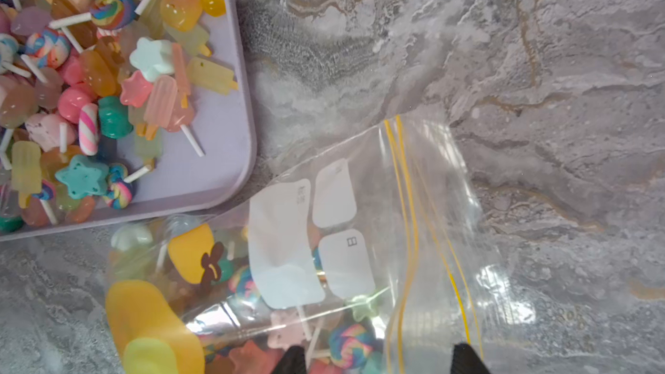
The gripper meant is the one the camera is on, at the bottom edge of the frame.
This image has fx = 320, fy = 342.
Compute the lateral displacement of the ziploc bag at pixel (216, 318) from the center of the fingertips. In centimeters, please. From here, 7.6 cm to the left.
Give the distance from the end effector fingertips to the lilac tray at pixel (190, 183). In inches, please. It's 6.3 in.
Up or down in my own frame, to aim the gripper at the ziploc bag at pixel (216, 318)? Move the gripper down.
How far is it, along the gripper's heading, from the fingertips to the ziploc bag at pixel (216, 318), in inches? Approximately 1.8 in.
